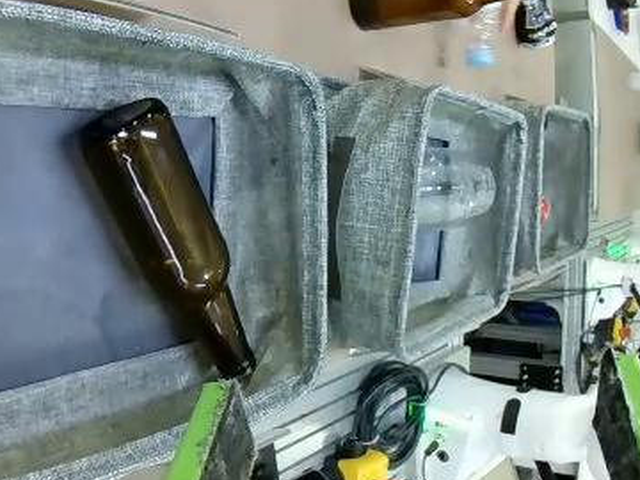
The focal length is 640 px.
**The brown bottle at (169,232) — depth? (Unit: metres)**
Around 0.371 metres

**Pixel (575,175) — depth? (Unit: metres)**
Around 1.002 metres

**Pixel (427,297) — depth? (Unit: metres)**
Around 0.686 metres

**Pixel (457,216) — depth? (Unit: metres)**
Around 0.697 metres

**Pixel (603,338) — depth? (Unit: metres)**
Around 2.075 metres

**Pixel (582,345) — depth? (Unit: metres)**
Around 1.953 metres

